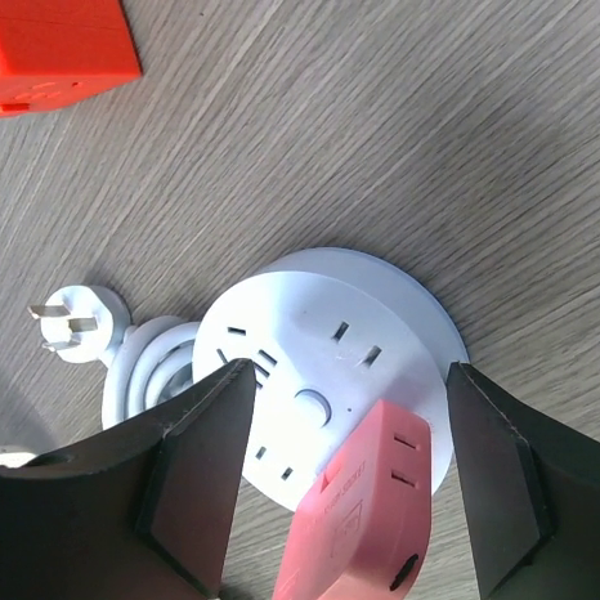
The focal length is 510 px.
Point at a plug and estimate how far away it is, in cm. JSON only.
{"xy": [83, 318], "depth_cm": 22.9}
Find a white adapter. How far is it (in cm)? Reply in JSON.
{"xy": [340, 334], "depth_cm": 16.4}
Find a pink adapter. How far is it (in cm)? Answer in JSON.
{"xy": [361, 528], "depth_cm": 12.3}
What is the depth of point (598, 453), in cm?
7.7
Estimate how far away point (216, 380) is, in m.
0.119
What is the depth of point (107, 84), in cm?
19.2
